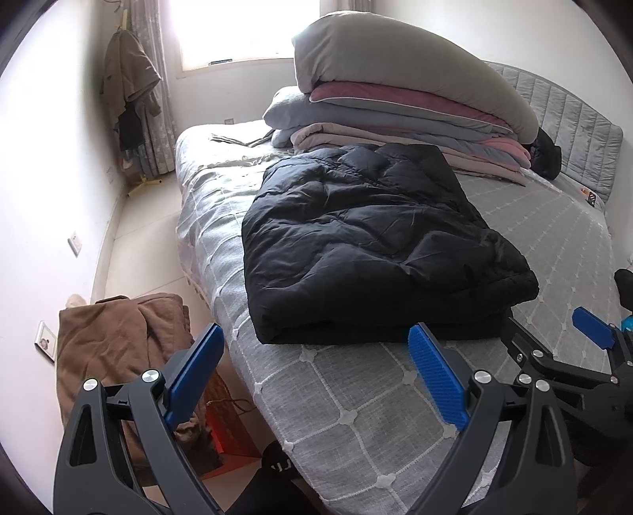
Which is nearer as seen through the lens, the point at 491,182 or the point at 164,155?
the point at 491,182

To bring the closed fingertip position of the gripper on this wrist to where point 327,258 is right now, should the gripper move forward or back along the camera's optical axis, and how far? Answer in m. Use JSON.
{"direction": "forward", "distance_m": 0.051}

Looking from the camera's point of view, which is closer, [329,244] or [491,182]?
[329,244]

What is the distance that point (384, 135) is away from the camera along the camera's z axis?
624mm

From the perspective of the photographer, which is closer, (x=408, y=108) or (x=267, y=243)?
(x=267, y=243)

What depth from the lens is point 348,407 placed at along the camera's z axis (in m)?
0.18

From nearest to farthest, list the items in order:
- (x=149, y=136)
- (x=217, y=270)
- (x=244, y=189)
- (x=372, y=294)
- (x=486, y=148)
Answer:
(x=372, y=294)
(x=217, y=270)
(x=244, y=189)
(x=486, y=148)
(x=149, y=136)

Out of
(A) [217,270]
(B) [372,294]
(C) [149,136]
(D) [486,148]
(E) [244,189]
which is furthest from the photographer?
(C) [149,136]

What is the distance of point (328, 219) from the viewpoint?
22.1cm

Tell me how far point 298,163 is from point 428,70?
0.50m

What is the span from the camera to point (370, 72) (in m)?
0.45

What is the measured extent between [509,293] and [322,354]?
19.0 centimetres

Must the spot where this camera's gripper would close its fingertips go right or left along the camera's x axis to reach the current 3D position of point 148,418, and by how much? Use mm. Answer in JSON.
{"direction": "left", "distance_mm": 48}

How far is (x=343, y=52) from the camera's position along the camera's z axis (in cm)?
39.2

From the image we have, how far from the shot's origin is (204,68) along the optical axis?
4.506 feet

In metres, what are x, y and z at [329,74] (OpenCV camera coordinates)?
(0.036, -0.433, 0.456)

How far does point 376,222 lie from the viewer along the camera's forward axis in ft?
0.68

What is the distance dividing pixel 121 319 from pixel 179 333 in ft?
0.33

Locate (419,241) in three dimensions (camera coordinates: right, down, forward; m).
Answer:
(0.091, -0.014, 0.198)

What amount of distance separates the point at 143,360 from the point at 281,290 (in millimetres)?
242

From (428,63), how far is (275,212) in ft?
1.97

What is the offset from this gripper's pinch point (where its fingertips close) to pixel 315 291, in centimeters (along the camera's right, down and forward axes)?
(0.1, -1.1, 4.0)

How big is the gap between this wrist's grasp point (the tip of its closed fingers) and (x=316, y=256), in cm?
6.8

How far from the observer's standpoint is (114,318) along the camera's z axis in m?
0.27

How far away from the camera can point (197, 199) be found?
440 mm

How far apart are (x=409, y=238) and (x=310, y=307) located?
0.10 m

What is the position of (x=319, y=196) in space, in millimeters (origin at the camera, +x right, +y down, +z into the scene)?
(5, -60, 237)
